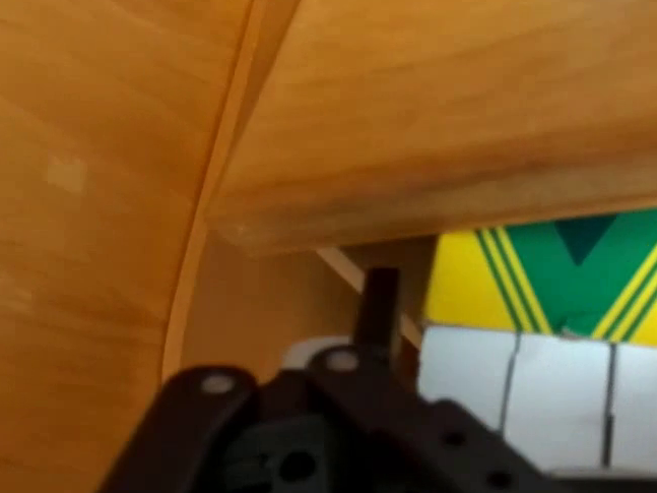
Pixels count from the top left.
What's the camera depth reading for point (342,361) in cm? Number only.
12.0
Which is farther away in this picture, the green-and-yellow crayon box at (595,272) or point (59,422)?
point (59,422)
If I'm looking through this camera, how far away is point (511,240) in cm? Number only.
14.6
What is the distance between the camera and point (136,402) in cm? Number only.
28.3
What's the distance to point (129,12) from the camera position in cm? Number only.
30.1
